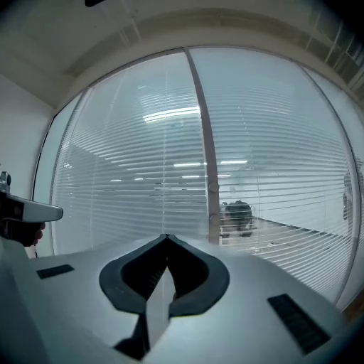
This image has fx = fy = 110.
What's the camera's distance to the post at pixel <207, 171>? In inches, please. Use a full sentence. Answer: The camera depth at the post at pixel <207, 171> is 14.0 in.
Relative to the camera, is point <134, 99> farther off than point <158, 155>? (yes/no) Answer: yes
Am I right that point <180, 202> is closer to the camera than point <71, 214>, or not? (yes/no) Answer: yes
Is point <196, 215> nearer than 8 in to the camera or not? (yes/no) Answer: no
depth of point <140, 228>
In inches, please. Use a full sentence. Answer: From where the picture was taken, point <140, 228> is about 14.2 in away.
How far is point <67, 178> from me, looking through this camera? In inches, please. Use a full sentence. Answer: Seen from the camera, point <67, 178> lies at a depth of 18.5 in.
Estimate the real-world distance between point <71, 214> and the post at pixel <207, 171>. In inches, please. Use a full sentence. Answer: The distance from point <71, 214> to the post at pixel <207, 171> is 29.6 in.
